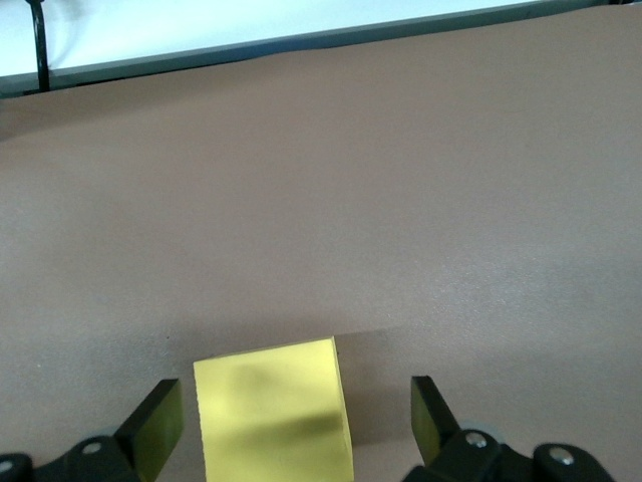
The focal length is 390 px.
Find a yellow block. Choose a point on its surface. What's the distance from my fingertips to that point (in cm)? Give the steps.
Where the fingertips would meet: pixel (297, 384), depth: about 16.4 cm
Yellow block: pixel (271, 404), depth: about 16.8 cm
Forward = object depth - fingertip depth = 16.8 - 16.4 = 0.4 cm
Right of the fingertips: about -1.2 cm
Down from the fingertips: about 1.0 cm
Total distance = sqrt(forward^2 + right^2 + down^2) = sqrt(0.4^2 + (-1.2)^2 + 1.0^2) = 1.6 cm
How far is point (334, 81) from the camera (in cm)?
26.8
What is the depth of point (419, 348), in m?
0.23
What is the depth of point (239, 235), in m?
0.25
